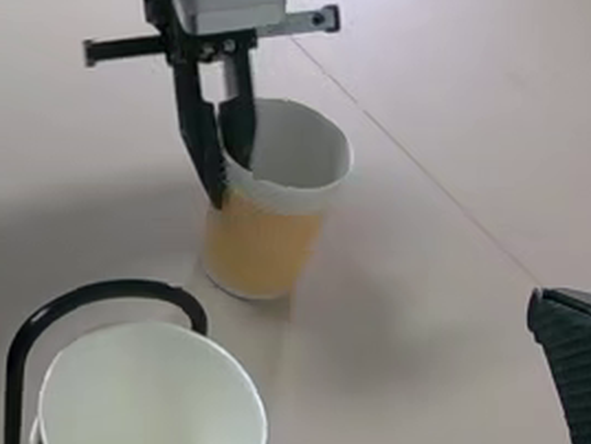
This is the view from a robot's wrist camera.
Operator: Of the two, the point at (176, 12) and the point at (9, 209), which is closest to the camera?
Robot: The point at (176, 12).
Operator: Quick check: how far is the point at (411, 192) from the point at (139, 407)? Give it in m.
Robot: 0.301 m.
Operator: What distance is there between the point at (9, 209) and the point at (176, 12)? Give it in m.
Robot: 0.166 m.
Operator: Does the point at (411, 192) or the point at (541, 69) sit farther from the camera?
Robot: The point at (541, 69).
